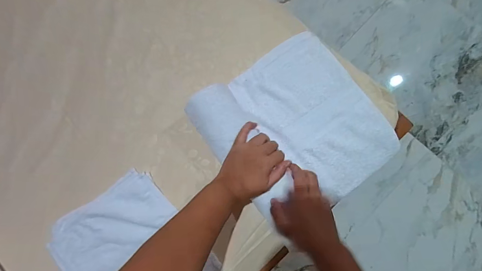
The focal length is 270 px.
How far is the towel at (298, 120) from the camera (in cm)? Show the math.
Opposite edges: (244, 71), (345, 195)
Physical size ≈ 30.0 cm
Apparent size = √((345 - 244)² + (195 - 71)²) = 160 px
Distance from the camera = focal length × physical size / apparent size = 270 × 30.0 / 160 = 50.6 cm
